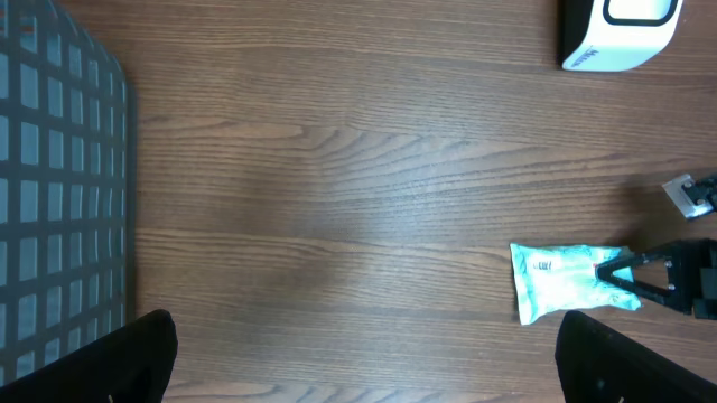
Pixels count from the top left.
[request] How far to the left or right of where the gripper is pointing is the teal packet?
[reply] Right by 0.220 metres.
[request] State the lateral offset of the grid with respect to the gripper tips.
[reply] Left by 0.214 metres.
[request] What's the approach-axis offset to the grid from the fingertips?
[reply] 0.199 metres.
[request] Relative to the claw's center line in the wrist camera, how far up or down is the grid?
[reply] Up by 0.034 metres.
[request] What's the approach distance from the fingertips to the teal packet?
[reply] 0.251 metres.
